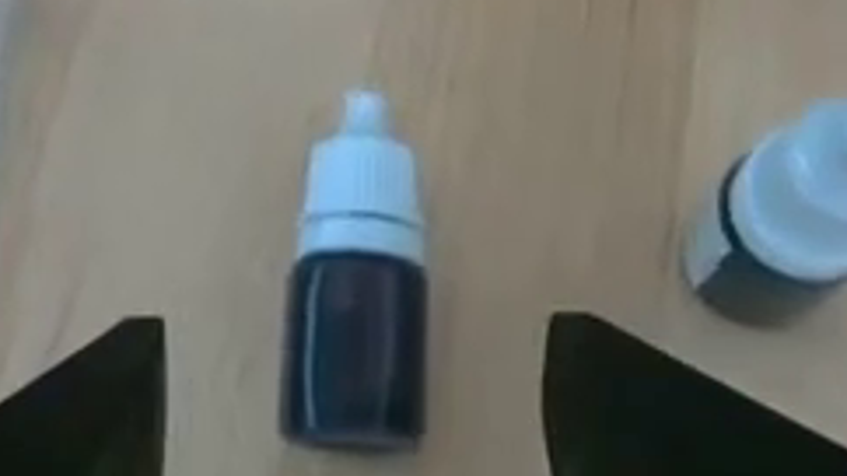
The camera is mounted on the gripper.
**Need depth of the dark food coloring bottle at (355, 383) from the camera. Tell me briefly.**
The camera is 14.3 cm from the dark food coloring bottle at (355, 383).

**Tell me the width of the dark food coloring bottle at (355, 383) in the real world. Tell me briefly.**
It's about 1.7 cm across.

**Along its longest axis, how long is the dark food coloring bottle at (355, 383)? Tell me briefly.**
Probably 4.9 cm.

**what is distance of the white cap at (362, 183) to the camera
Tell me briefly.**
The camera is 15.2 cm from the white cap at (362, 183).

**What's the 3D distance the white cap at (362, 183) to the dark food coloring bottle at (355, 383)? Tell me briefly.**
approx 2.7 cm

